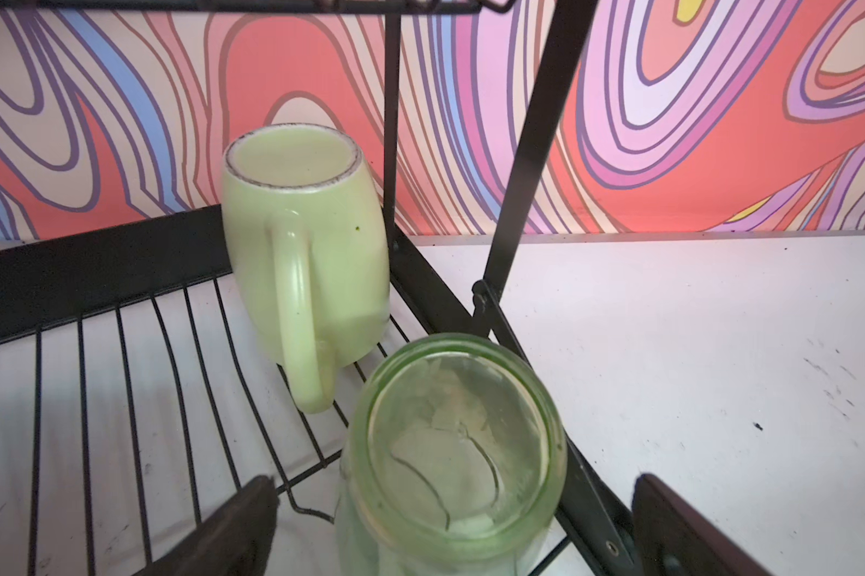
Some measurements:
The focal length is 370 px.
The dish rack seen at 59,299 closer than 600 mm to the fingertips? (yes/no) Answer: yes
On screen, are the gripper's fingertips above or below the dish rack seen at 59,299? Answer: below
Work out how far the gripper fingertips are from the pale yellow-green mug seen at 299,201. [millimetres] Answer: 117 mm
